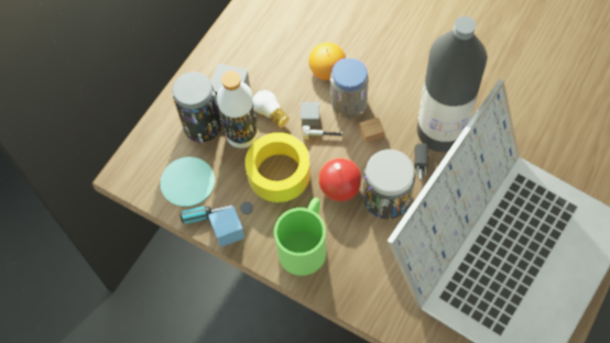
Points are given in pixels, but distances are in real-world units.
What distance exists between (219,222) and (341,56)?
370 mm

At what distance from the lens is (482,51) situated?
1261mm

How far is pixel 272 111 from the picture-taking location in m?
1.481

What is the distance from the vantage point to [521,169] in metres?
1.438

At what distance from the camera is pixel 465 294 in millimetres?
1344

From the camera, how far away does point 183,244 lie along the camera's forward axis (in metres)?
2.349

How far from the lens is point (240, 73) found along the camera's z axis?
4.892ft

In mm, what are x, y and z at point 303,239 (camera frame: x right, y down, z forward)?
(-3, 111, 1405)

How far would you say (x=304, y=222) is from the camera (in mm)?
1376

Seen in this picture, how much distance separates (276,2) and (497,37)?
0.420m

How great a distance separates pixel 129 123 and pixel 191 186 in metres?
0.534

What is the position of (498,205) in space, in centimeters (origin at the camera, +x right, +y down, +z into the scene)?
(32.0, 5.6, 140.9)

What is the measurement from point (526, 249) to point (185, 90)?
2.002 ft

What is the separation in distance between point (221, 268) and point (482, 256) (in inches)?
42.53

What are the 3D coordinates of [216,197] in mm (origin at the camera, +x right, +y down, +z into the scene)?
(-150, 44, 1448)

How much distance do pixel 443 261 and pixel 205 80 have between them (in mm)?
482

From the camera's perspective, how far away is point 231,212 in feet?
4.555

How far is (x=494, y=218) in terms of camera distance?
4.594 ft
